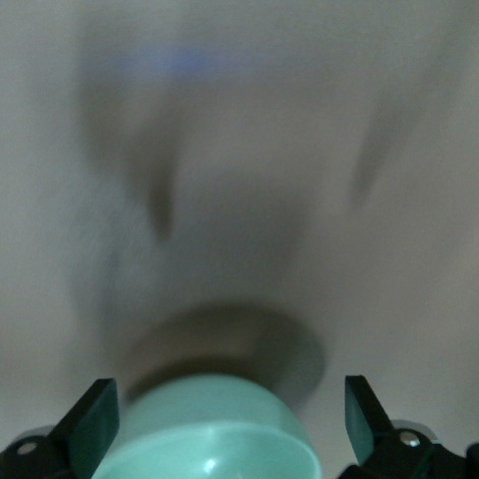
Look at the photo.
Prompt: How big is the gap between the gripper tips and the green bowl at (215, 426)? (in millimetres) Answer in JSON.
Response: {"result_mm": 48}

